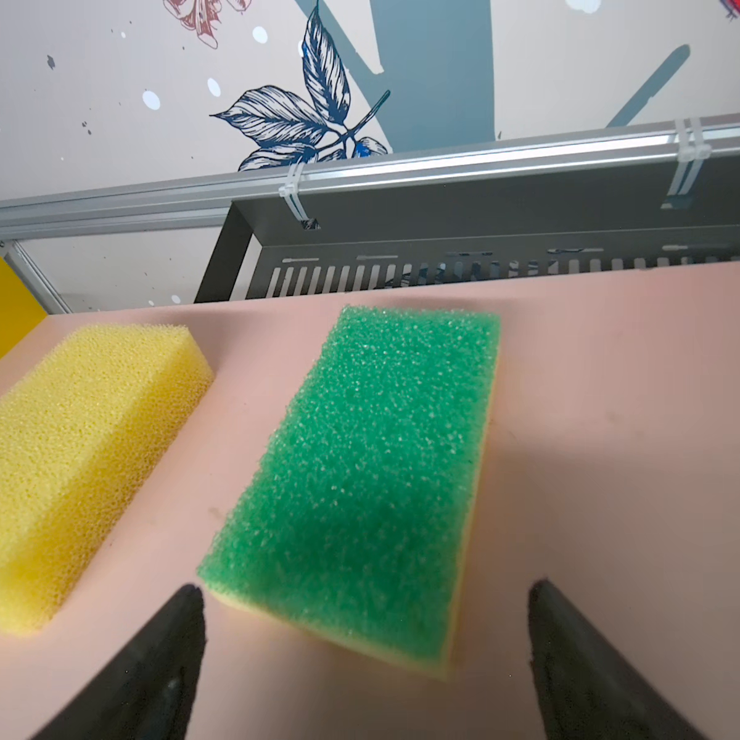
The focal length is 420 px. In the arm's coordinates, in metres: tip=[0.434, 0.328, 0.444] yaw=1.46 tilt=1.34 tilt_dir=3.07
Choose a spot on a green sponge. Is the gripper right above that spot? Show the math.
Green sponge: at (340, 541)
Where the gripper would land: (366, 612)
Gap right in the picture ~ -0.006 m
Gap up in the picture ~ 0.016 m
Picture right, in the arm's axes = (cos(yaw), sin(yaw)) = (cos(1.46), sin(1.46)) = (0.111, 0.994)
Picture up, in the arm's axes = (-sin(yaw), cos(yaw)) = (-0.994, 0.111)
Move = gap right * picture right + gap up * picture up = -0.006 * (0.111, 0.994) + 0.016 * (-0.994, 0.111) = (-0.017, -0.004) m
New position = tip + move = (0.434, 0.328) + (-0.017, -0.004) = (0.417, 0.324) m
Distance to move = sqrt((-0.017)**2 + (-0.004)**2) = 0.017 m
Lined up (within 0.02 m)? 0.017 < 0.02, so yes
